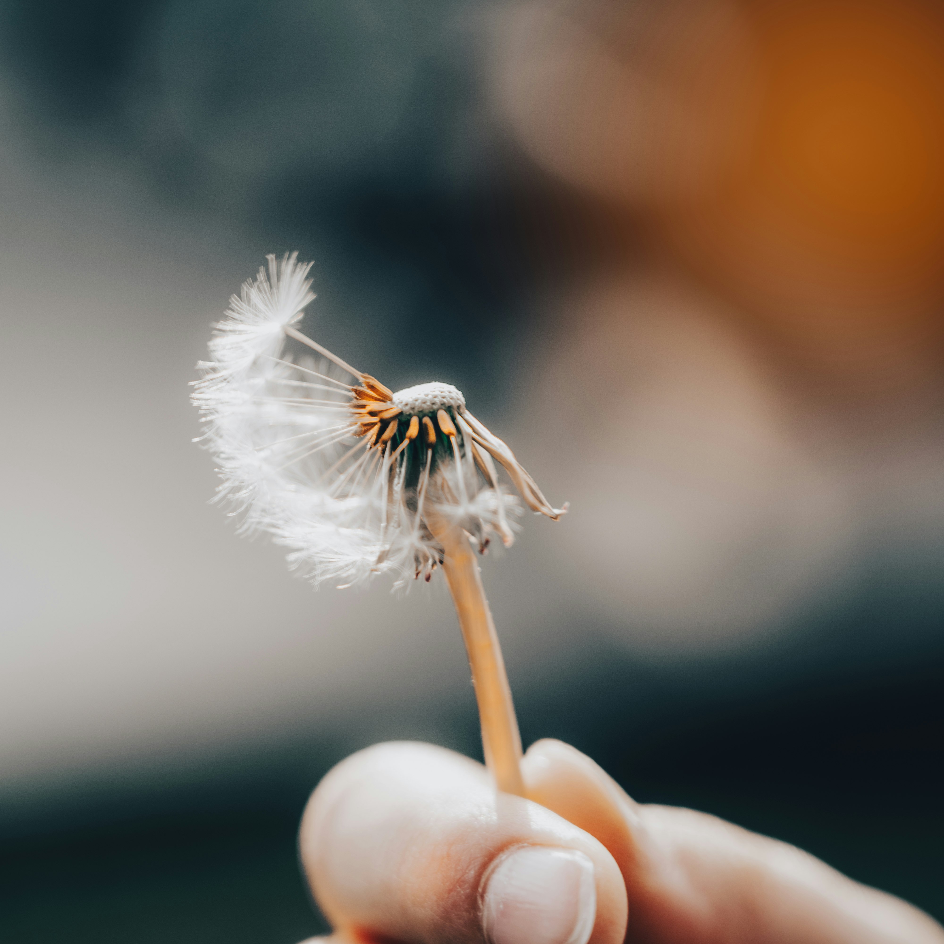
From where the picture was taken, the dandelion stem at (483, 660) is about 7.2 cm away.
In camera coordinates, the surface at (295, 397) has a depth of 7.9 cm.
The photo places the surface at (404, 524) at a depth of 6.8 cm.
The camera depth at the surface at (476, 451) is 6.8 cm.
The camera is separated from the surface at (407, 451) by 6.6 cm.
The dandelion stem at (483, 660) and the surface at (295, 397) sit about 3.7 cm from each other.
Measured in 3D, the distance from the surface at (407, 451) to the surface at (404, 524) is 0.8 cm.
